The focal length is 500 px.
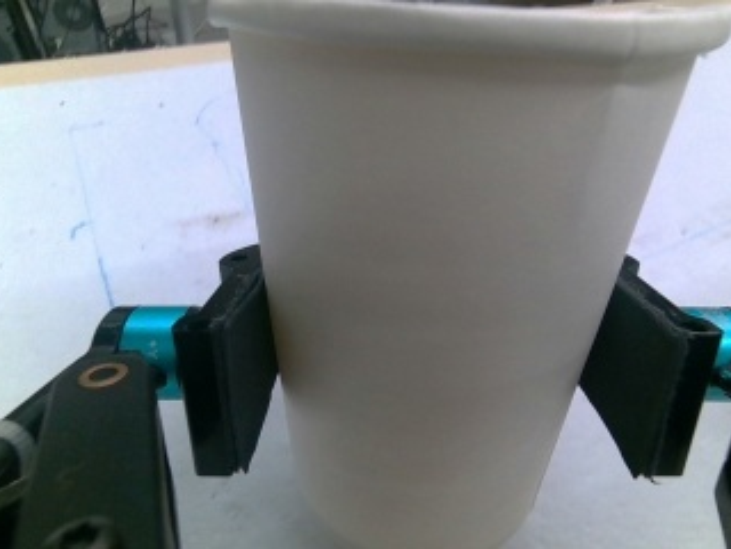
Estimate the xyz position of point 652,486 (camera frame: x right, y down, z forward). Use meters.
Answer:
(0.074, 0.055, 0.125)

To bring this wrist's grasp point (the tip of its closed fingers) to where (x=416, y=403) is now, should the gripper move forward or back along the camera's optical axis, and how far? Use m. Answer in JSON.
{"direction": "back", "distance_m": 0.038}

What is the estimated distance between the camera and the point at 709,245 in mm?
194

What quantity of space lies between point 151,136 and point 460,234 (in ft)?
0.645

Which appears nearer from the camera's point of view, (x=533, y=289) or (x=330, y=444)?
(x=533, y=289)

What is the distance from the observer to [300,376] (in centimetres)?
8.5

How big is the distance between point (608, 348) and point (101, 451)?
8.0 cm

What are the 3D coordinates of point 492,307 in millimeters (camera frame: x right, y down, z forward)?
(17, 5, 67)

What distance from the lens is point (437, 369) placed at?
0.236 feet

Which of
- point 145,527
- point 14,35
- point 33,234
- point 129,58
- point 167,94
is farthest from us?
point 14,35

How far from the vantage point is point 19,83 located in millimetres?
242

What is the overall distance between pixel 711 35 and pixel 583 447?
10.9 centimetres

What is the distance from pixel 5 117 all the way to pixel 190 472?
0.191m

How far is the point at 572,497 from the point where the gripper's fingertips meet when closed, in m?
0.062

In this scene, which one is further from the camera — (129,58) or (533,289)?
(129,58)

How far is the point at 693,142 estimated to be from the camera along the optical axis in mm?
253

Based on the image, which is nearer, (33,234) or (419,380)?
(419,380)

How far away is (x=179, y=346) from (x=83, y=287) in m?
0.103

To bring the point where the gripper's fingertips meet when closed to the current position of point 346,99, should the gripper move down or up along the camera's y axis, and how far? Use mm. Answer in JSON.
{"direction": "up", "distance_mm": 28}

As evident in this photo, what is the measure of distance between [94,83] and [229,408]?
0.232 meters

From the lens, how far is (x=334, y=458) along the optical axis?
88 millimetres

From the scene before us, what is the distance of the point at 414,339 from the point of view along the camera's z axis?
0.070m

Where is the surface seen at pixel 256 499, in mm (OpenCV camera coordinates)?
(-25, 53, 117)

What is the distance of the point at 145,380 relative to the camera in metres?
0.066

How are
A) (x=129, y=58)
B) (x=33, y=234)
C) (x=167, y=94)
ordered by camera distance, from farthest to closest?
1. (x=129, y=58)
2. (x=167, y=94)
3. (x=33, y=234)

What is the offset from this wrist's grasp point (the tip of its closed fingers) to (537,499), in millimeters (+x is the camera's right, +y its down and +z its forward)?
(30, 48, 8)

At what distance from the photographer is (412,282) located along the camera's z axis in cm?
6.6
